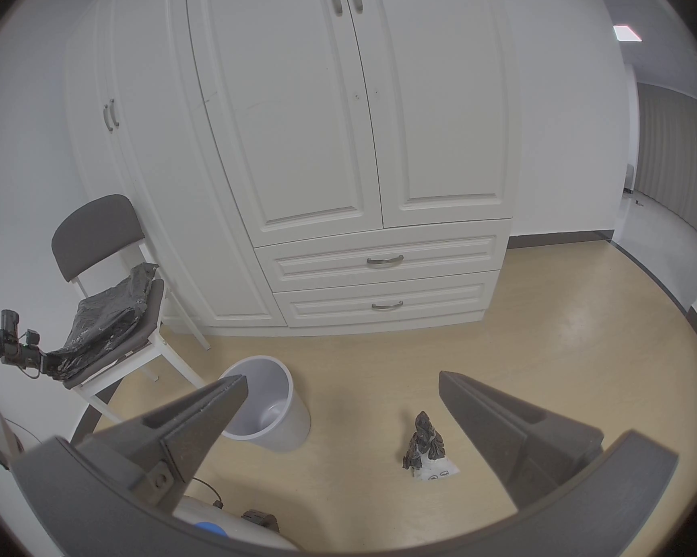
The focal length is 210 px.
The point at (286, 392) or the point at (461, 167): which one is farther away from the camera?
Comparing how far the point at (286, 392) and the point at (461, 167) are from the camera, the farther is the point at (286, 392).
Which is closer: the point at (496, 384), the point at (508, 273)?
Out of the point at (496, 384) and the point at (508, 273), closest to the camera is the point at (496, 384).
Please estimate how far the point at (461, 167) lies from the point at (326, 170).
Measured point to point, the point at (461, 167) and the point at (326, 170) are 34.1 centimeters apart.
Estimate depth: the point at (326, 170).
Seen from the camera, the point at (326, 170) lies at a depth of 47.6 centimeters.
